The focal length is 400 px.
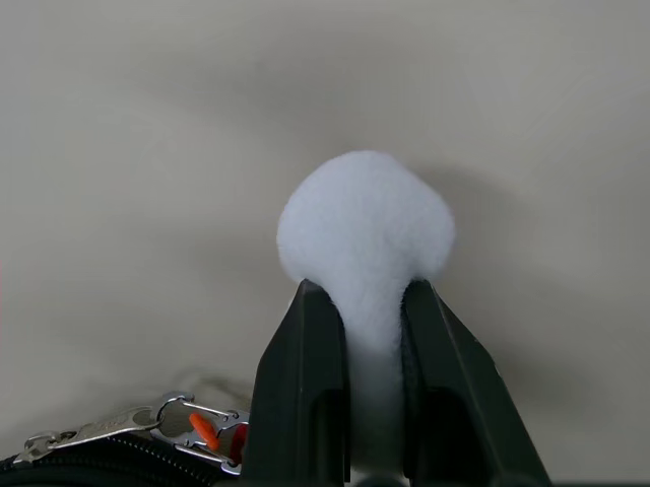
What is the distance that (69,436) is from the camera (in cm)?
12.5

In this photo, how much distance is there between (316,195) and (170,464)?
9.6 cm

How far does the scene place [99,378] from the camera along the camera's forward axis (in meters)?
0.137

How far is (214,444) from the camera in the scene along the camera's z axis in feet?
0.395

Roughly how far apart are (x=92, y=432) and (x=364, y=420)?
0.102m

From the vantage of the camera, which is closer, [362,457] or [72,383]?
[362,457]

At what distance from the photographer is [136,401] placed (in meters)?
0.134

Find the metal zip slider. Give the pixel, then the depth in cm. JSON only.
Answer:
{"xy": [110, 426], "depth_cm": 12.5}

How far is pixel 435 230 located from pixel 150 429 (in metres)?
0.107

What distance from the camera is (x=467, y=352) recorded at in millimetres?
62

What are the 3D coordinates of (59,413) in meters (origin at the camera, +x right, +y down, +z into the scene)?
(-0.089, 0.058, 0.135)

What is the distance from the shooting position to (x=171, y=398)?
0.432 feet

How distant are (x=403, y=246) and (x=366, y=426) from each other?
32 mm

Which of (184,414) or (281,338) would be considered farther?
(184,414)

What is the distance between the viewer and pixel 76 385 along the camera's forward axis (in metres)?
0.137

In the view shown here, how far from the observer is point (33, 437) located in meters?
0.130

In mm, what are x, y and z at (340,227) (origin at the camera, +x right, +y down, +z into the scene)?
(4, -3, 74)
